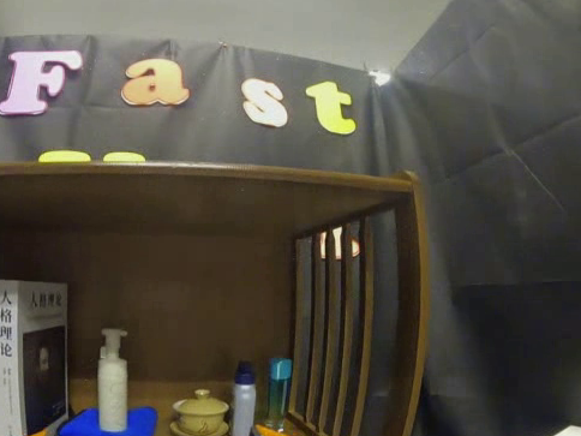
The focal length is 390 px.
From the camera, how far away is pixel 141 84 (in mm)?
1168

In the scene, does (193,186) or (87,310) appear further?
(87,310)

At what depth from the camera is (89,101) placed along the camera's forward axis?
106.8 centimetres

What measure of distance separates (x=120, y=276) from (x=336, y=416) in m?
0.42

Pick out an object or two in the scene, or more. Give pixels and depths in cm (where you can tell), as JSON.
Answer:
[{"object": "white pump bottle", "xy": [113, 382], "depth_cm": 45.3}, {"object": "brown wooden cabinet", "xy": [139, 216]}, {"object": "lidded tea bowl", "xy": [202, 414], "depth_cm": 46.8}]

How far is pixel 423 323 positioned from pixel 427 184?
3.504ft

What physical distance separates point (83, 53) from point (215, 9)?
147.8 cm

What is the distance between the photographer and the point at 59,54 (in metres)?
1.09

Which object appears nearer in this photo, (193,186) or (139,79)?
(193,186)

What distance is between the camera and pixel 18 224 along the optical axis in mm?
474

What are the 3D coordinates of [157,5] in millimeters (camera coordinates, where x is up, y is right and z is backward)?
(1649, -700, -2155)

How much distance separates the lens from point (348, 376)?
487mm

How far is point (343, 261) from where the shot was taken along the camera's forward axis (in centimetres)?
52.5

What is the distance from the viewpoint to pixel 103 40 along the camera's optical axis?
1198mm

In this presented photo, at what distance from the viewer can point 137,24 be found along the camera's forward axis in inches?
89.53

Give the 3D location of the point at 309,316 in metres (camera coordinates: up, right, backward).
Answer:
(-0.189, 0.038, -0.662)

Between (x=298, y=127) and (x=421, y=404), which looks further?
(x=298, y=127)

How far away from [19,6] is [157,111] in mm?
1928
